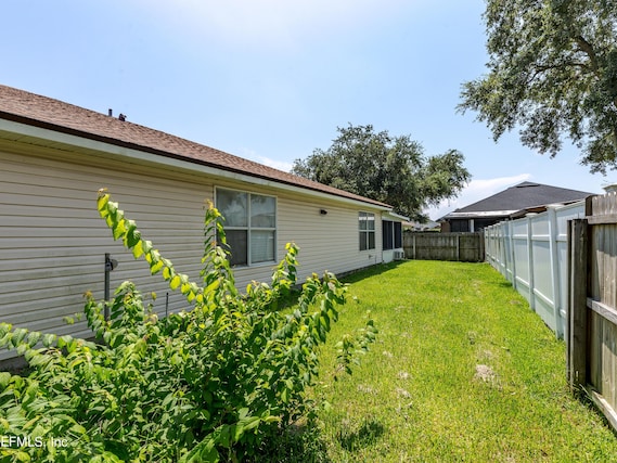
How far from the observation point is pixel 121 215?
1481 millimetres

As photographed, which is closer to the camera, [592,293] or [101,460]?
[101,460]

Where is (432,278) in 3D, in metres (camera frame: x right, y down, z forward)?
(4.03, 1.53, 10.48)

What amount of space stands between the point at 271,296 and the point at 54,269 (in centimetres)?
337

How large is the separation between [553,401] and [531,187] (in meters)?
27.3

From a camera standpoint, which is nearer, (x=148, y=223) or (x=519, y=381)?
(x=519, y=381)

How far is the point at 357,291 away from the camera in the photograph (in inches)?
324

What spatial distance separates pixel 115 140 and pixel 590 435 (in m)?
5.45

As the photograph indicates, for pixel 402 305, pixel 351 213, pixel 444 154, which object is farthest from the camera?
pixel 444 154

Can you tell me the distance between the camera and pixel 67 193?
3.88m

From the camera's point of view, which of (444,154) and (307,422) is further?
(444,154)

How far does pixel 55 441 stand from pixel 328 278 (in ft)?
4.56

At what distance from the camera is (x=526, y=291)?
6.80 meters

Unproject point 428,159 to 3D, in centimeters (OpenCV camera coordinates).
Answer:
(1174, -702, 3134)

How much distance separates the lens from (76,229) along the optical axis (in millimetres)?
3981

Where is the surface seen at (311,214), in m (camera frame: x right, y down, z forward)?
(0.08, -0.52, 9.39)

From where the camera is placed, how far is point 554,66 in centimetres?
1193

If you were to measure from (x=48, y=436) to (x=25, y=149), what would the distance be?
372cm

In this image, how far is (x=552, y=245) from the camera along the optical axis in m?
4.51

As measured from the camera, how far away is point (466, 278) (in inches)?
413

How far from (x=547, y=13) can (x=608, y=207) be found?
1087cm

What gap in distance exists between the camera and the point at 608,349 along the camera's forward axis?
2.55 meters

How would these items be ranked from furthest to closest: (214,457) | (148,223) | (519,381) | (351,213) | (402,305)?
(351,213) > (402,305) > (148,223) > (519,381) > (214,457)
